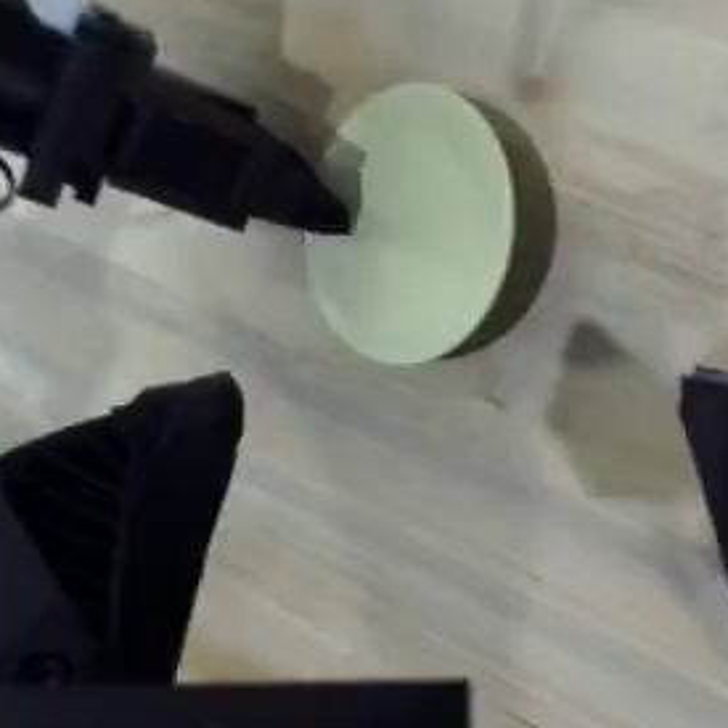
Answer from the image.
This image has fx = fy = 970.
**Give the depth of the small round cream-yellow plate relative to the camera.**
The depth is 397 mm.

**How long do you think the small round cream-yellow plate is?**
About 114 mm.

